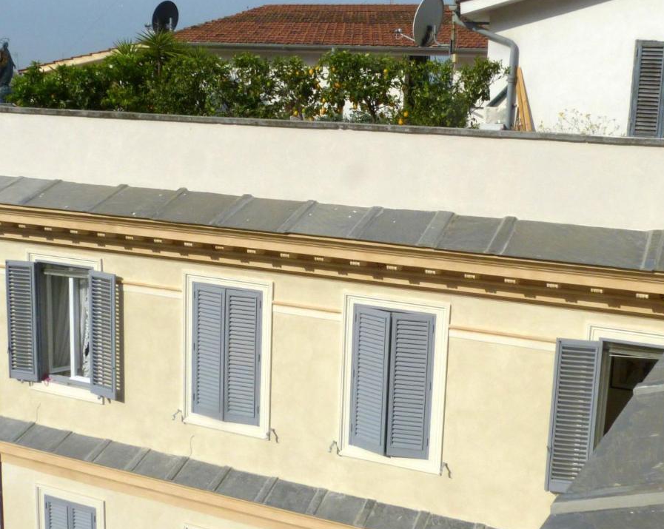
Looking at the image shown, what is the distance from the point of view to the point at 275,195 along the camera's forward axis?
31.9 feet

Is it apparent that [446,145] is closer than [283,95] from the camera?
Yes

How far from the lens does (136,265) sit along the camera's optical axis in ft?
34.3

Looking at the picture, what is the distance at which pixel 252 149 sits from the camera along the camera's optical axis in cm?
980

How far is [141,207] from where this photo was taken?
1002cm

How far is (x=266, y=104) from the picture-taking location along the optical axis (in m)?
12.5

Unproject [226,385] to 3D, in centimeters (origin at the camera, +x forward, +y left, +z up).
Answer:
(1010, 126, -146)

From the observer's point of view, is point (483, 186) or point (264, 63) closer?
point (483, 186)

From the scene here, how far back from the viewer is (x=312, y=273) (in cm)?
931

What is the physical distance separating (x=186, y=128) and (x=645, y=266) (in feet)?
18.4

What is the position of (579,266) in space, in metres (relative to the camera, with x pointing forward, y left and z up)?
(7.73, -2.32, -0.02)

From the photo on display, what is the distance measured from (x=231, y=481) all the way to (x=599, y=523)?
8.43 metres

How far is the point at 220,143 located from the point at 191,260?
1442 mm

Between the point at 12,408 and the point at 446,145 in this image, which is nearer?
the point at 446,145

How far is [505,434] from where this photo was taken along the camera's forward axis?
8.66 metres

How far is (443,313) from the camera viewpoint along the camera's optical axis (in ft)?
28.7

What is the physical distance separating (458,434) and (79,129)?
6144 millimetres

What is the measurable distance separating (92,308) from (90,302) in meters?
0.09

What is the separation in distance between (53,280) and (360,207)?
4.59 m

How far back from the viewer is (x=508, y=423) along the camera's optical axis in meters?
8.64

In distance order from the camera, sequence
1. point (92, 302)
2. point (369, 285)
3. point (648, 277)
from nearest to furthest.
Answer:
point (648, 277), point (369, 285), point (92, 302)

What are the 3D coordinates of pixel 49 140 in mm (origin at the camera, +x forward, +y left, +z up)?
(11082, 3724, 1645)

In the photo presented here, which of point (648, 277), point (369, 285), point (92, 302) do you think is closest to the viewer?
point (648, 277)
